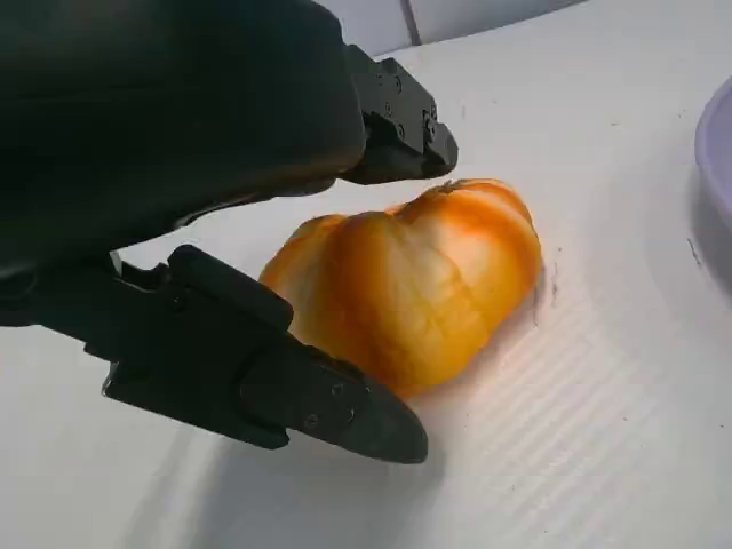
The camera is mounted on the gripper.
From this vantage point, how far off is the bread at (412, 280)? 142 mm.
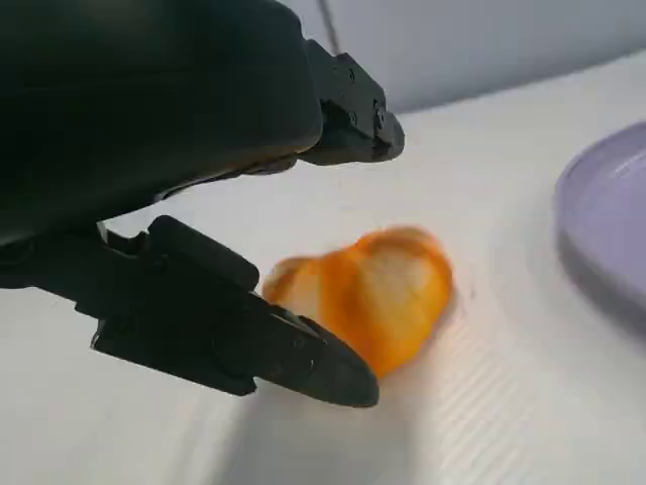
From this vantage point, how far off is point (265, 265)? 335 mm.
